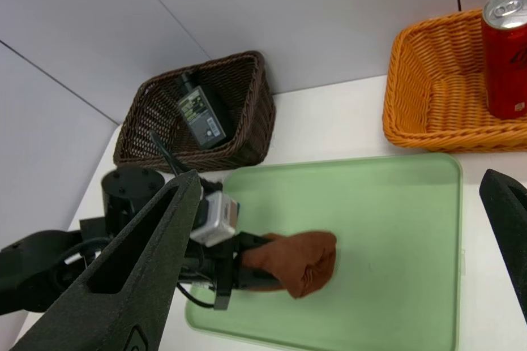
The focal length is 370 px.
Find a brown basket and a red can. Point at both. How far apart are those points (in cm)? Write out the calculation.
Brown basket: at (232, 74), depth ≈ 64.1 cm
Red can: at (514, 10), depth ≈ 34.7 cm
Gap in the image plane ≈ 33.0 cm
Depth gap = 64.1 - 34.7 = 29.4 cm
Total distance = sqrt(gap in the image plane^2 + depth gap^2) = sqrt(33.0^2 + 29.4^2) = 44.2 cm
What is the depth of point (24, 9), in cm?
61.3
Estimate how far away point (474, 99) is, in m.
0.498
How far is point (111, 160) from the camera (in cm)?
85.6
